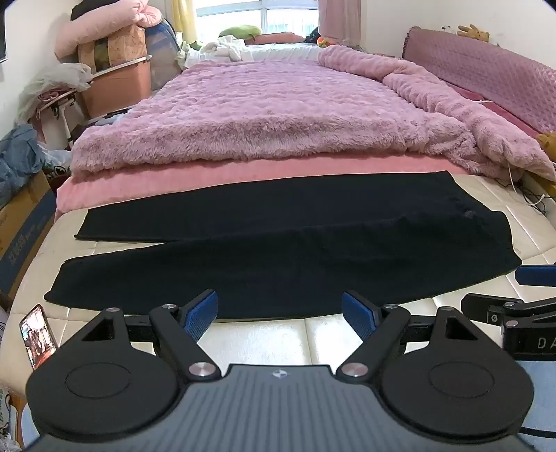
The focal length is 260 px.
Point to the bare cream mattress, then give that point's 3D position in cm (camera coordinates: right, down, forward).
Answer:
[264, 341], at (-1.8, 14.1, 31.4)

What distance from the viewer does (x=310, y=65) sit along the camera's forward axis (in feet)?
5.743

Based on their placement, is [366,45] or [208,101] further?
[366,45]

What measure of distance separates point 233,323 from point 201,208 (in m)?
0.259

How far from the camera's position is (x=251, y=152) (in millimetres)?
604

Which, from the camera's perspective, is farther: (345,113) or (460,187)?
(345,113)

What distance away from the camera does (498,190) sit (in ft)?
1.794

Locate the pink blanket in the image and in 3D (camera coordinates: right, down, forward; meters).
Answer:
(278,118), at (0.000, -0.278, 0.592)

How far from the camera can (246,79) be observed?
4.006ft

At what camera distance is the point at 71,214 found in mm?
536

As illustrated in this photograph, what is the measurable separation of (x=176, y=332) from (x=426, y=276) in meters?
0.395

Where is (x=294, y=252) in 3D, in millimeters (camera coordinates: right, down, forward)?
(26, 32, 402)

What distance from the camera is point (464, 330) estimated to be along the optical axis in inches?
2.73

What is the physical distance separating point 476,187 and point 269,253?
60.3cm

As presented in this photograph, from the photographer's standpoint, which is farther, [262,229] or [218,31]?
[218,31]

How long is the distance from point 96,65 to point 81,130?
539 millimetres

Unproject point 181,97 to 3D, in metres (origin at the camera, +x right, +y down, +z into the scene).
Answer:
(-0.453, -0.628, 1.031)

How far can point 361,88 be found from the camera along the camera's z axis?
109.2 centimetres

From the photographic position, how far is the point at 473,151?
591mm
